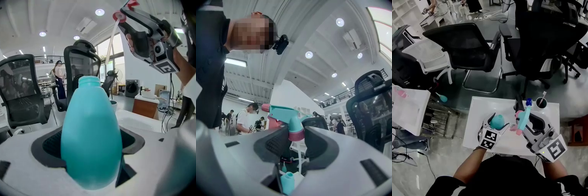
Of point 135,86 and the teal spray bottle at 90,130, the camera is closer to the teal spray bottle at 90,130.
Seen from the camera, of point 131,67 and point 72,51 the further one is point 131,67.
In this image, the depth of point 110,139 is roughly 0.2 ft.
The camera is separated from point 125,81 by 9.2 ft.
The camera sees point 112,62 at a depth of 12.8 ft.
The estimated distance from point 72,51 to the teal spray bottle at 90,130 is 1.9 ft.
